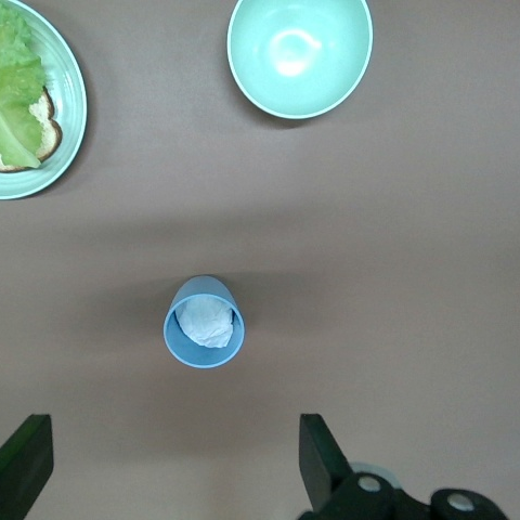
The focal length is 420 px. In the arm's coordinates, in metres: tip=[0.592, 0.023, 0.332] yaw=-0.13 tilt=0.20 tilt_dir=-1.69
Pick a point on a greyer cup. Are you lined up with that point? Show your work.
Greyer cup: at (204, 322)
Spot straight below the gripper: (193, 234)
Offset right in the image ≈ 0.011 m
Offset up in the image ≈ -0.085 m
Image right, in the arm's axes = (cos(yaw), sin(yaw)) = (cos(-0.13), sin(-0.13)) = (0.992, -0.130)
Image up, in the arm's axes = (-sin(yaw), cos(yaw)) = (0.130, 0.992)
Move = offset right × image right + offset up × image up = 0.011 × (0.992, -0.130) + (-0.085) × (0.130, 0.992) = (0.000, -0.086) m
Target = tip + move = (0.592, 0.023) + (0.000, -0.086) = (0.592, -0.063) m
Length of the move = √(0.000² + (-0.086)²) = 0.086 m
Lined up (within 0.02 m)? 0.086 ≥ 0.02, so no
